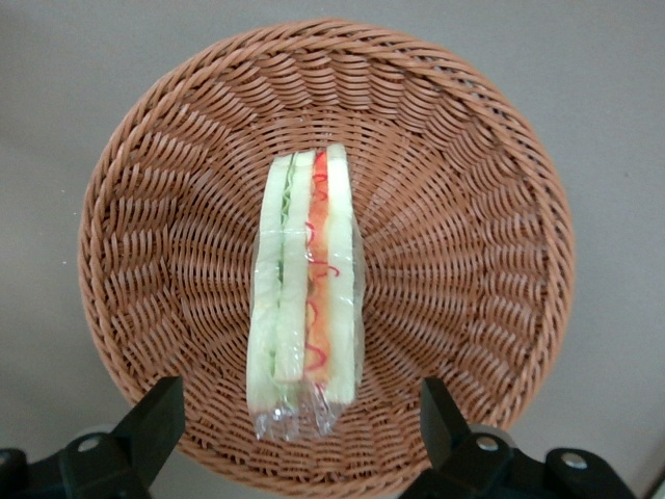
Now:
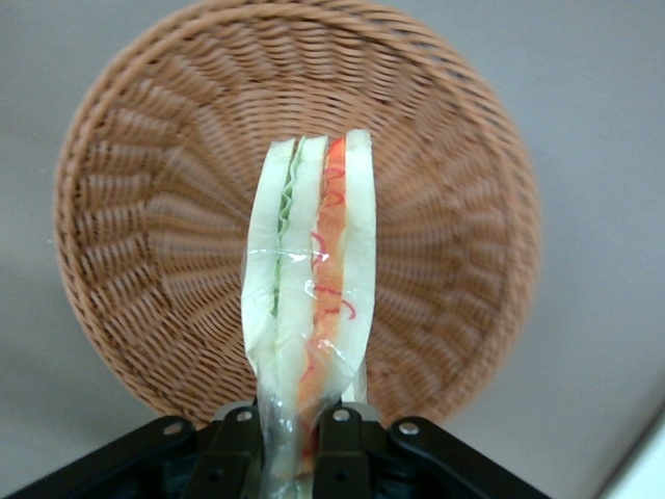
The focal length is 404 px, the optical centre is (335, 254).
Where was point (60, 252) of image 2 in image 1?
[83, 275]
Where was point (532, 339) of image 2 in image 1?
[554, 372]
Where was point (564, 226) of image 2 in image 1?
[587, 259]
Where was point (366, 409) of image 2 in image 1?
moved
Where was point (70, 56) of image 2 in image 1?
[101, 78]
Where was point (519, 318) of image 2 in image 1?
[551, 352]
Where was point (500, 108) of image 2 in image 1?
[539, 145]
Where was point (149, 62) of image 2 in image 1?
[189, 88]
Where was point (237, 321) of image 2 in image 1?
hidden
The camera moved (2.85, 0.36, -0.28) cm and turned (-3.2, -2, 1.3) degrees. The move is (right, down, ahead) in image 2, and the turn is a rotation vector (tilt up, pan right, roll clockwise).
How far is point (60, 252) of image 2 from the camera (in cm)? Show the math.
In image 1: (83, 275)
Lens distortion: small
Without the rotation = (83, 275) rotated by (3.2, 2, -1.3) degrees = (103, 258)
Shift in x = 103 − 60 = 43 px
Pixels from centre = 103 − 335 = -232 px
Depth = (focal length × move right − pixels from centre × move ahead) ÷ shift = (404 × 2.85 − (-232) × (-0.28)) ÷ 43 = (1151.4 − 64.96) ÷ 43 = 1086.44 ÷ 43 = 25.3 cm
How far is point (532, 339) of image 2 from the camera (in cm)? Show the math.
In image 1: (554, 372)
Lens distortion: small
Without the rotation = (554, 372) rotated by (3.2, 2, -1.3) degrees = (572, 345)
Shift in x = 572 − 532 = 40 px
Pixels from centre = 572 − 335 = 237 px
Depth = (focal length × move right − pixels from centre × move ahead) ÷ shift = (404 × 2.85 − 237 × (-0.28)) ÷ 40 = (1151.4 − (-66.36)) ÷ 40 = 1217.76 ÷ 40 = 30.4 cm
